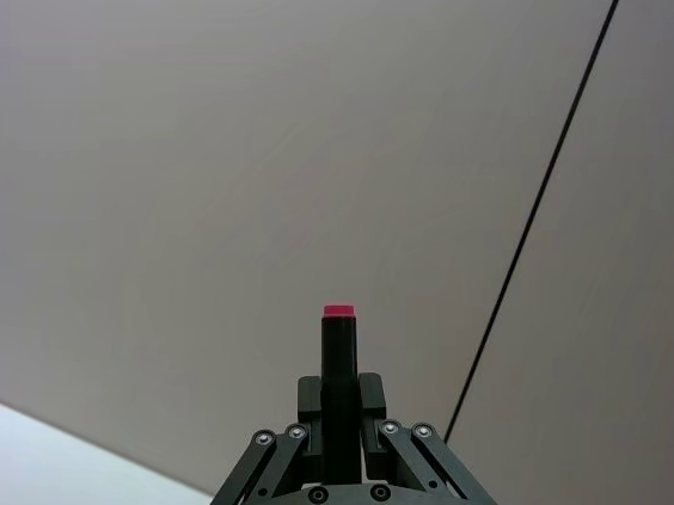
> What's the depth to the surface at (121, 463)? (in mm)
476
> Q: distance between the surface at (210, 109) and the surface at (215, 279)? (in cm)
15.2
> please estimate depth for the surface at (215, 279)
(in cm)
43.3
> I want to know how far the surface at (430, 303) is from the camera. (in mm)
397
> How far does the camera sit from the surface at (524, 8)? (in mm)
338
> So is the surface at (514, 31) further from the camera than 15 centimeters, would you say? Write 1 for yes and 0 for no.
1
